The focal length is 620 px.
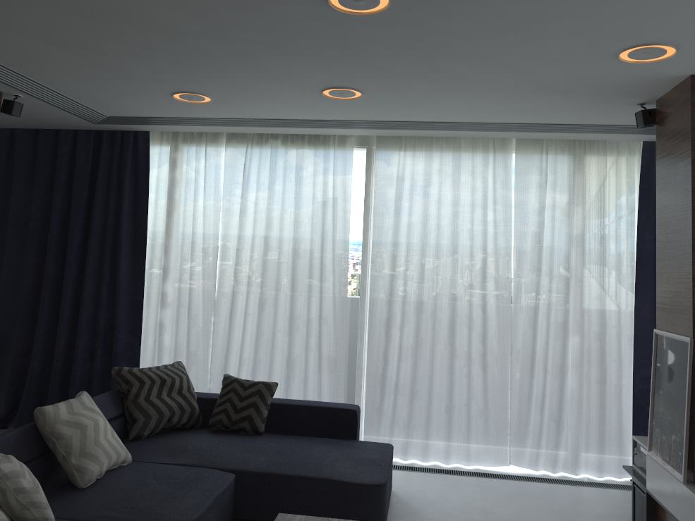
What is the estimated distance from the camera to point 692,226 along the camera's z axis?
314 centimetres

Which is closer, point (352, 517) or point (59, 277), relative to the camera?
point (352, 517)

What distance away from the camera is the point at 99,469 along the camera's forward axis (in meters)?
3.29

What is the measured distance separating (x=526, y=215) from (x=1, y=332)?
447 cm

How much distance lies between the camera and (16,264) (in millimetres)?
5390

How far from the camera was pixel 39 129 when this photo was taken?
5424mm

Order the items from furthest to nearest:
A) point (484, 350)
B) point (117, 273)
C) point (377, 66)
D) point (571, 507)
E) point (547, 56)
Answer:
point (117, 273) > point (484, 350) > point (571, 507) > point (377, 66) > point (547, 56)

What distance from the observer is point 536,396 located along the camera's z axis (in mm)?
4879

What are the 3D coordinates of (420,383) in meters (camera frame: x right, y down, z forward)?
(0.57, 0.96, 4.98)

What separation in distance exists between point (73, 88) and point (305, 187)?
1.93 metres

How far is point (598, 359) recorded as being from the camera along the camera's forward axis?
15.7 feet

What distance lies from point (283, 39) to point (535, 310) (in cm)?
294

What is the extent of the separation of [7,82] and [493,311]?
3.78 meters

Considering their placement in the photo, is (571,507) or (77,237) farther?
(77,237)

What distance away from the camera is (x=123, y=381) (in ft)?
13.7

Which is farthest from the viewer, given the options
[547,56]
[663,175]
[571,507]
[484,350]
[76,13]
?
[484,350]

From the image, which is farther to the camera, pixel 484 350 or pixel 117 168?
pixel 117 168

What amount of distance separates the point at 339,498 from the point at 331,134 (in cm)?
275

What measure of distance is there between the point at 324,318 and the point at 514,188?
188 centimetres

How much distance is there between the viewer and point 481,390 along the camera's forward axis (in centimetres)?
490

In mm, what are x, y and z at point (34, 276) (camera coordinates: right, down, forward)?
(-2672, 129, 5371)

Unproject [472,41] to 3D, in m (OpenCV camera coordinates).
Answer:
(0.59, -1.02, 2.84)

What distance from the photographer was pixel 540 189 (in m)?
4.82
